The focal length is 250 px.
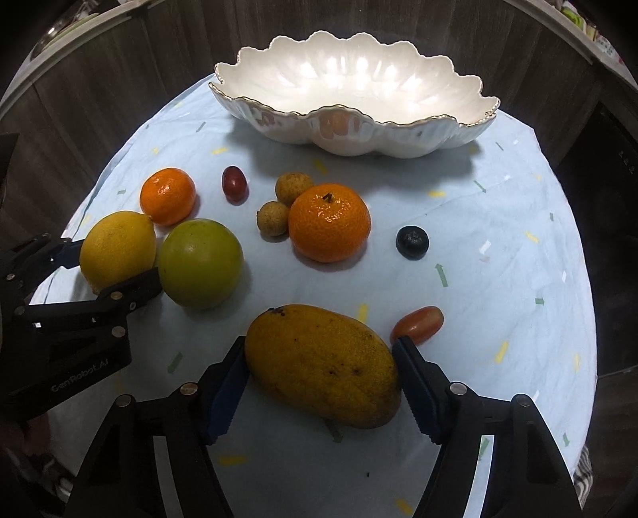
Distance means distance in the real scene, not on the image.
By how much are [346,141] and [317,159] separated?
0.051 m

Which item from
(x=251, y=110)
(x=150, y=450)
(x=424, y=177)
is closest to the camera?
(x=150, y=450)

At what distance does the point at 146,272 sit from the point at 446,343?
0.185 metres

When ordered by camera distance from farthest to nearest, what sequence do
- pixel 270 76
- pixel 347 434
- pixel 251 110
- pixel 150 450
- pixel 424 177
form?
pixel 270 76 → pixel 424 177 → pixel 251 110 → pixel 347 434 → pixel 150 450

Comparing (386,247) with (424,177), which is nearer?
(386,247)

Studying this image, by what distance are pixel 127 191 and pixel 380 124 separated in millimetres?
235

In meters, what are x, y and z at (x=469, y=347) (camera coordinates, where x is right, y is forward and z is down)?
(0.089, 0.124, 0.044)

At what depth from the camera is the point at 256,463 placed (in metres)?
0.098

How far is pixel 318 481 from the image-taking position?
0.310 feet

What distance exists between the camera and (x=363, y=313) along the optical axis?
135mm

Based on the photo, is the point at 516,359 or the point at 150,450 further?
the point at 516,359

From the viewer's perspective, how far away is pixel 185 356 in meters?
0.121

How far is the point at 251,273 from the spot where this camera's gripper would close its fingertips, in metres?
0.059

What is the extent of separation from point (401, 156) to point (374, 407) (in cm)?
16.6

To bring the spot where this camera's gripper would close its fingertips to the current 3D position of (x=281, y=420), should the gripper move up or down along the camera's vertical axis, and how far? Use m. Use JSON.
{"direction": "down", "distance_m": 0.038}

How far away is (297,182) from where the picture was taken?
5.94 inches

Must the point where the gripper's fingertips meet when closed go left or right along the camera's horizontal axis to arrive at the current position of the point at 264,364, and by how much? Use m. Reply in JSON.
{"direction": "left", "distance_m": 0.025}

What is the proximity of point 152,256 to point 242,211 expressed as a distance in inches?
2.81

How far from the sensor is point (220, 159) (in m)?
0.189

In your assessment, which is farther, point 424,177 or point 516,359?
point 424,177

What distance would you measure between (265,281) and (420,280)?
0.094 meters

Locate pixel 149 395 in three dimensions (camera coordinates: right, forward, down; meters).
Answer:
(-0.106, 0.109, 0.073)

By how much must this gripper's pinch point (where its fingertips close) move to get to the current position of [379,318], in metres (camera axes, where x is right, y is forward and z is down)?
(0.031, 0.005, -0.012)

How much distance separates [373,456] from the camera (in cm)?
10.0

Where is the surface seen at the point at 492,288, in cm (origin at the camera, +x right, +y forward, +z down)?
(11.6, 13.9, 0.9)

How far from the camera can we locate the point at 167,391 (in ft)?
0.365

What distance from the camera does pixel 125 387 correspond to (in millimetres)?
109
